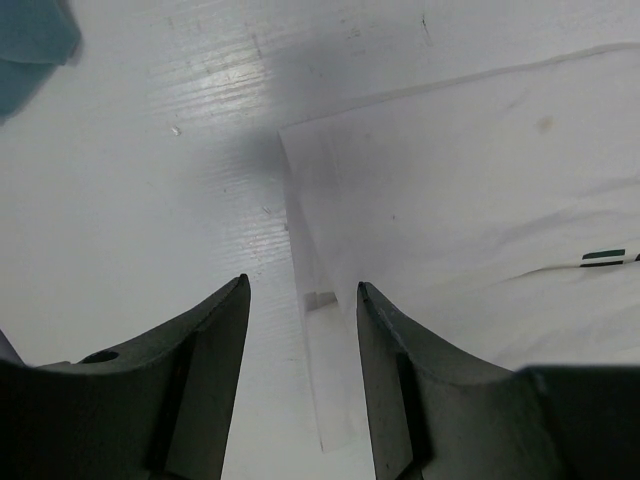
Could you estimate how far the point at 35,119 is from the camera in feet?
0.678

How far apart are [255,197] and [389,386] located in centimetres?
16.8

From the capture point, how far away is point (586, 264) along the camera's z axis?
262 millimetres

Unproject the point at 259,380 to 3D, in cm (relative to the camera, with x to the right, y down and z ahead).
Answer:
(-4.3, 10.0, 28.3)

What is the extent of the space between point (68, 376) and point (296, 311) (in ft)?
0.730

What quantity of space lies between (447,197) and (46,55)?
221 mm

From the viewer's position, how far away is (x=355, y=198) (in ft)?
0.766

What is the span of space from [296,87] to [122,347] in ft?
0.548

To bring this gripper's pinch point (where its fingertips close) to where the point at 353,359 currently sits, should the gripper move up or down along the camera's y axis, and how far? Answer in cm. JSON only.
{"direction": "down", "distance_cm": 6.6}

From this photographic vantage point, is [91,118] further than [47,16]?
Yes

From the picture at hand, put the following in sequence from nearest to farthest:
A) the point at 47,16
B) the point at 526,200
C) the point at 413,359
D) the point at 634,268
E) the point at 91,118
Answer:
the point at 413,359 → the point at 47,16 → the point at 91,118 → the point at 526,200 → the point at 634,268

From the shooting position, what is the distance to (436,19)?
0.655ft

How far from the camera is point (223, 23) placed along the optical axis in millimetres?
195

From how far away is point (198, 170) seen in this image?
0.222 meters

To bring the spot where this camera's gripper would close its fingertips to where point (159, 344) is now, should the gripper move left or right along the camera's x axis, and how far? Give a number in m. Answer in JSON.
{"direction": "left", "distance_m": 0.028}

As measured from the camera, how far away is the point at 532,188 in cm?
23.7

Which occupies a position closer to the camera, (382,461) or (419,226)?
(382,461)

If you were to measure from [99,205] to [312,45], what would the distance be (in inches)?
5.92

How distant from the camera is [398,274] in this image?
25.5 centimetres

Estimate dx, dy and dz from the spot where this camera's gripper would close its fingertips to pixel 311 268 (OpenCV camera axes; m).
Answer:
(0.001, -0.001, 0.101)

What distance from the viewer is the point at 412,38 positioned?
0.202 m

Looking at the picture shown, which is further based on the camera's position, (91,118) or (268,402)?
(268,402)

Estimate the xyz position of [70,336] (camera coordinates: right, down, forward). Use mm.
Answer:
(-166, 63, 259)

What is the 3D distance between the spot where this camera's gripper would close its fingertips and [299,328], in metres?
0.126

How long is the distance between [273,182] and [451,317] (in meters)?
0.153

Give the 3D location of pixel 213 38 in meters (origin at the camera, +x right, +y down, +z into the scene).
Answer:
(-0.053, -0.104, 0.197)

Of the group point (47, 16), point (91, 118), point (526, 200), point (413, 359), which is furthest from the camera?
point (526, 200)
